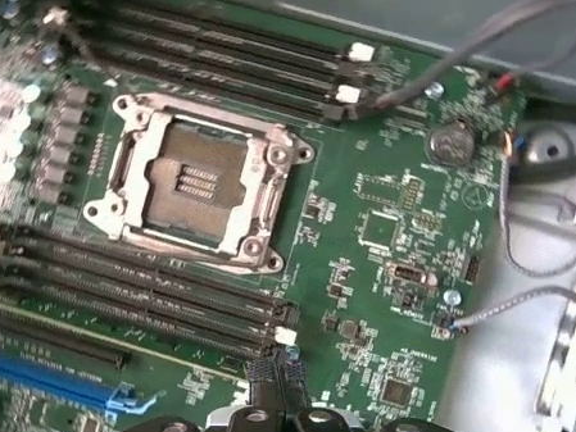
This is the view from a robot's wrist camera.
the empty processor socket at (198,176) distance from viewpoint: 24.8 centimetres
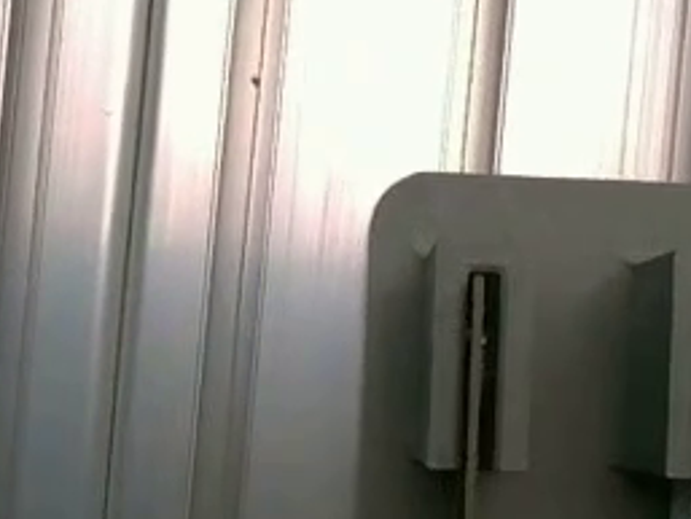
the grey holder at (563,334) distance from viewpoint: 18.3 centimetres
